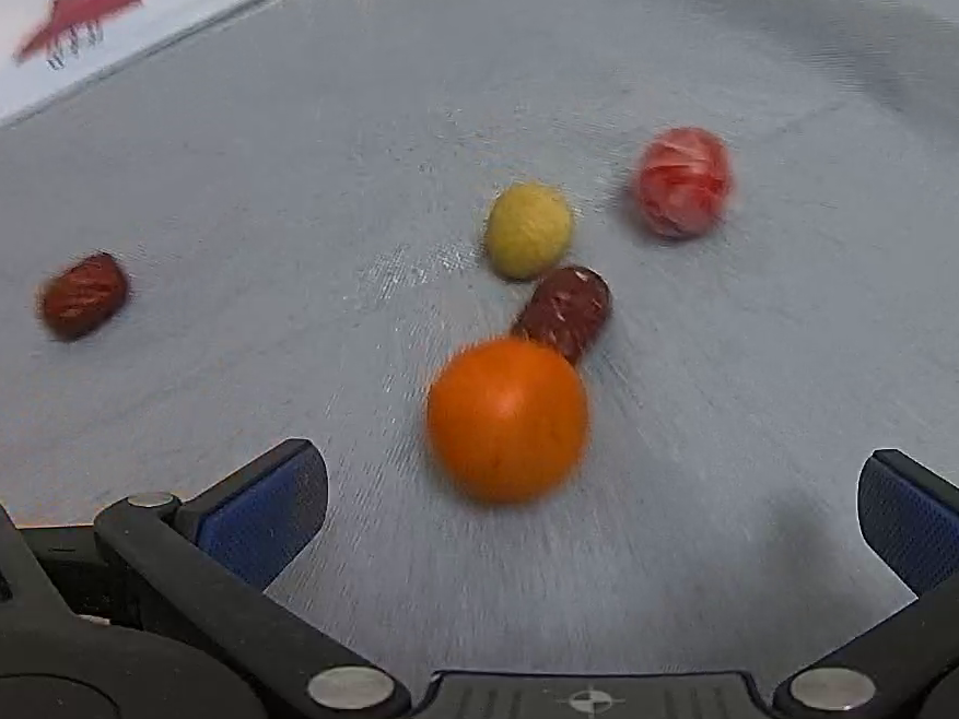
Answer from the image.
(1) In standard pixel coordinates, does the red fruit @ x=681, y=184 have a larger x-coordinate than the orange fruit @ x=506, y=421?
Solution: yes
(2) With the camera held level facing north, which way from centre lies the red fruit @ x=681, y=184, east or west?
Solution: east
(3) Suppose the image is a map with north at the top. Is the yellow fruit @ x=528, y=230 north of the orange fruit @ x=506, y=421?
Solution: yes
